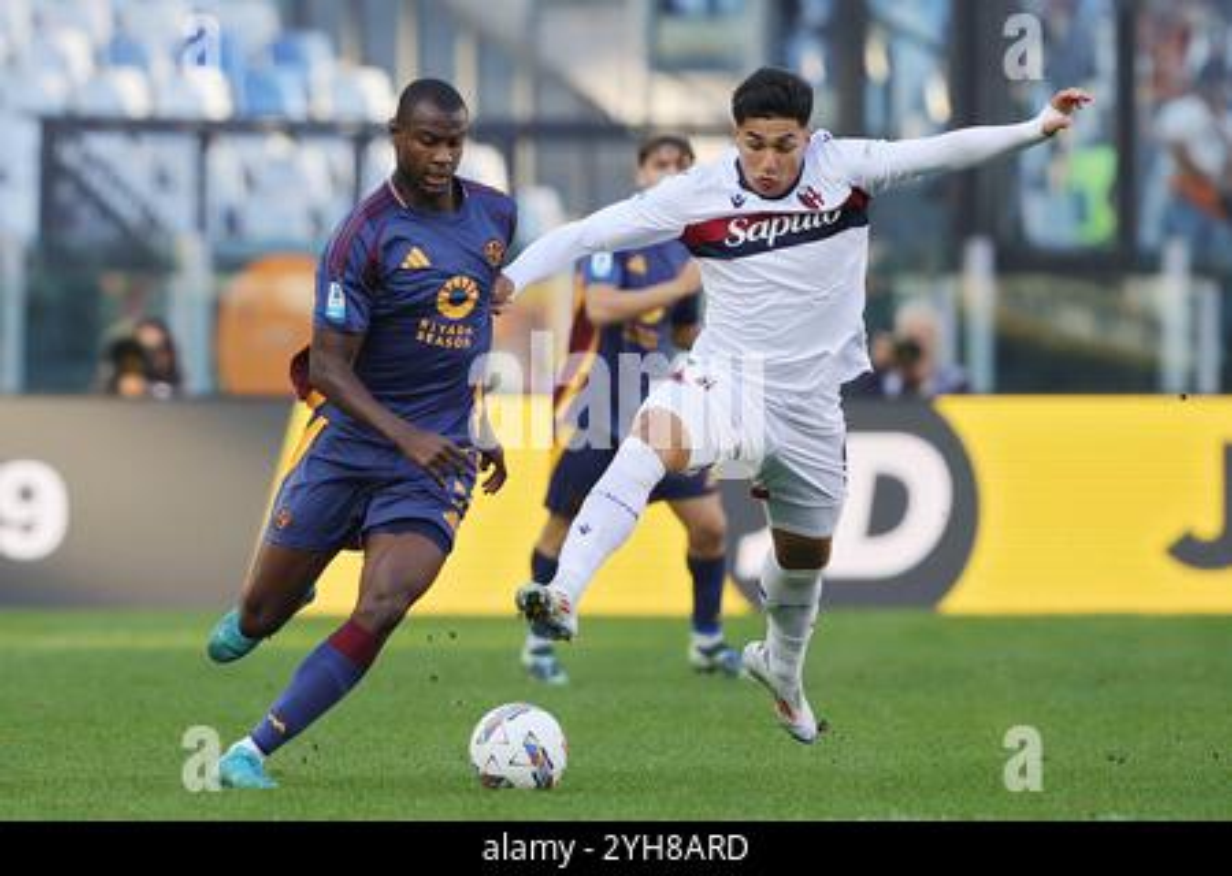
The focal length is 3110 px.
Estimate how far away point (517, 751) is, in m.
9.742
